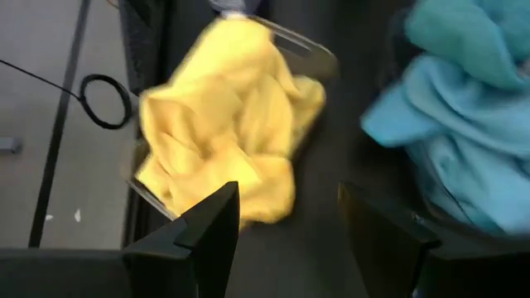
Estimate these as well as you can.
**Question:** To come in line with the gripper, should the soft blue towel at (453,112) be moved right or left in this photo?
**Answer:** left

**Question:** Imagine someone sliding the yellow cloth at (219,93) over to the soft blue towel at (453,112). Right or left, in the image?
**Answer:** right

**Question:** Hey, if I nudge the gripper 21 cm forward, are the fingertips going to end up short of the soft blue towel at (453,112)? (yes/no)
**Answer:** no

